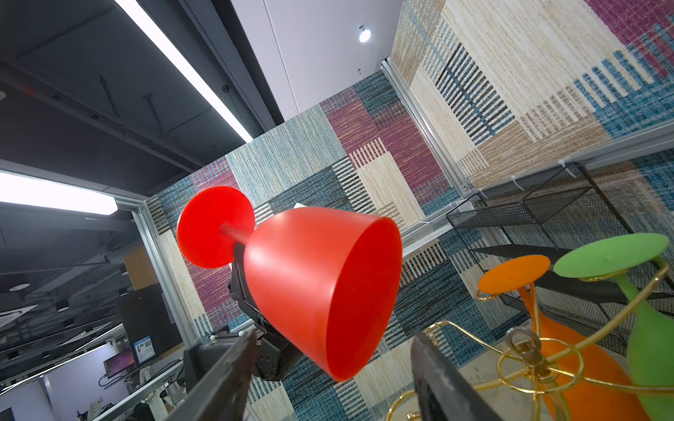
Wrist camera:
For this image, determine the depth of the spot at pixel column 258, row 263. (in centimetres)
Approximately 14.3 cm.
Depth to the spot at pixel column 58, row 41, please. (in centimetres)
Approximately 181.9 cm.
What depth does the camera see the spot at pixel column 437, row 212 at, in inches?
Approximately 32.7 in.
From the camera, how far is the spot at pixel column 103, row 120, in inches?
Approximately 79.1 in.
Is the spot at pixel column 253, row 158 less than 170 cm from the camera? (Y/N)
Y.
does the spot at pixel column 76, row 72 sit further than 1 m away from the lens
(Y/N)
Y.
